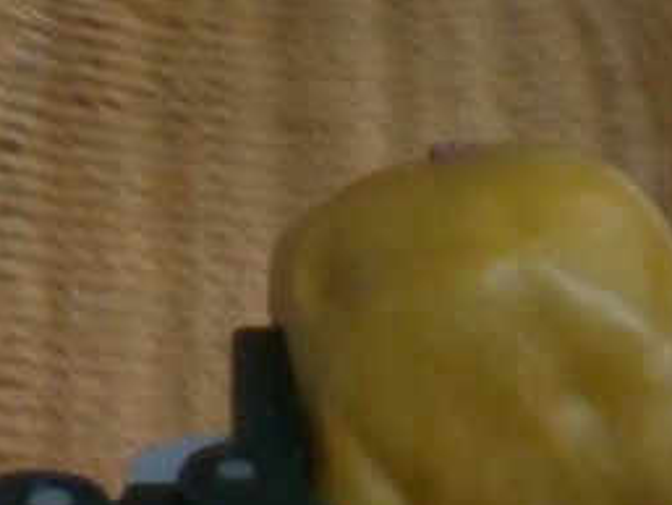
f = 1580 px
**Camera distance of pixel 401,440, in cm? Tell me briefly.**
It's roughly 15.0 centimeters from the lens.

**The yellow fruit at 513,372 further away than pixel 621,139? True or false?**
false

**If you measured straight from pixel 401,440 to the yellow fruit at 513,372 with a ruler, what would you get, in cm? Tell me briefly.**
About 1.2 centimeters apart.

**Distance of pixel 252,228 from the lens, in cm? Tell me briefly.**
It's 40.4 centimeters away.

